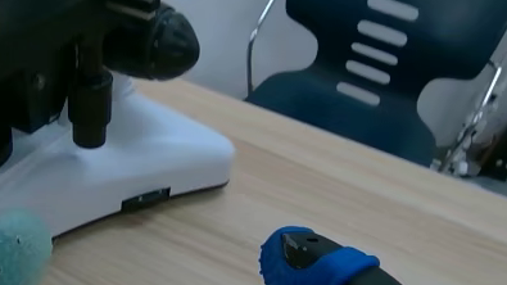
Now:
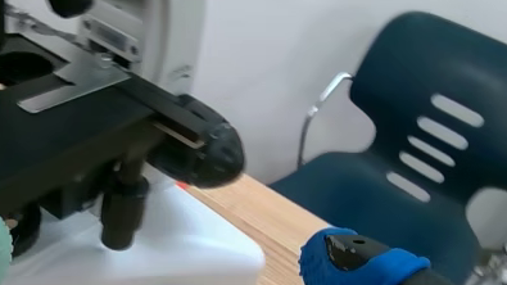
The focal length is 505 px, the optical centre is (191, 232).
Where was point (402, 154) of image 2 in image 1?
[347, 63]
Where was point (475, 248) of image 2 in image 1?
[431, 142]
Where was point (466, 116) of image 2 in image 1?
[402, 11]
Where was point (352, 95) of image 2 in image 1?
[289, 11]
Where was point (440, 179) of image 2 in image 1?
[387, 79]
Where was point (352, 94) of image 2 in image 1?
[289, 9]
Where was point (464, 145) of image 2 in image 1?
[404, 42]
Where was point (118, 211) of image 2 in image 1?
[86, 108]
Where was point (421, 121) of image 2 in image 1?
[361, 25]
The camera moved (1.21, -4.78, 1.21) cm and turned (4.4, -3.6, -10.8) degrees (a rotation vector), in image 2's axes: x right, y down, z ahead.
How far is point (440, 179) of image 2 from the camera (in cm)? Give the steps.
Same point in image 1: (387, 79)
Lens distortion: small
Without the rotation = (387, 79) rotated by (-4.4, 3.6, 10.8) degrees = (443, 159)
Disparity in y = 159 − 179 = -20 px
Pixels from centre = 159 − 232 = -73 px
Depth = (focal length × move down − pixels from centre × move ahead) / disparity = (505 × (-4.78) − (-73) × 1.21) / (-20) = (-2413.9 − (-88.33)) / (-20) = -2325.57 / (-20) = 116.3 cm
